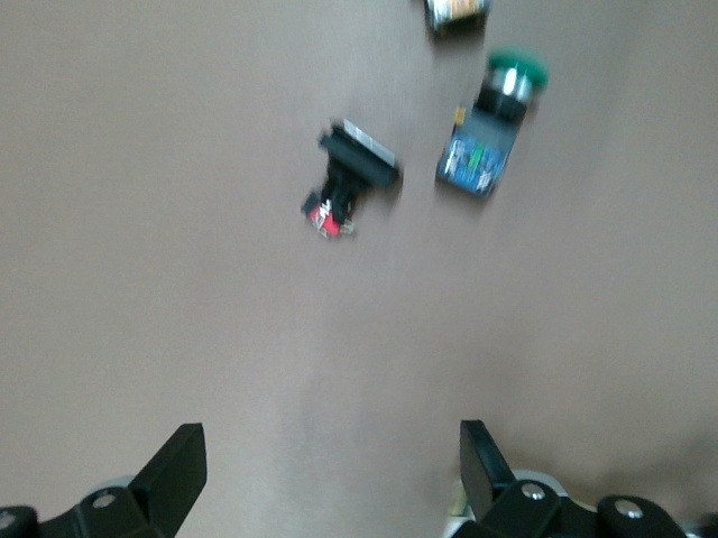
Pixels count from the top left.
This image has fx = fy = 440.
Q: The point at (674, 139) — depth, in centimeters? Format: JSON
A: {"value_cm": 26.1}
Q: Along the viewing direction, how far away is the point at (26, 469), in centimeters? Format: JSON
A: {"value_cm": 32.1}
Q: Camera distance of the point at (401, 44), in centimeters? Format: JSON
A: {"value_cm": 26.9}
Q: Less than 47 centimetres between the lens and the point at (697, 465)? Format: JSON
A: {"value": true}
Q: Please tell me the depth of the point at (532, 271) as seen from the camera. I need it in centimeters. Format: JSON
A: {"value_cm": 27.6}
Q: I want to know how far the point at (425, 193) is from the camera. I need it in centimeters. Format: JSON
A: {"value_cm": 27.7}
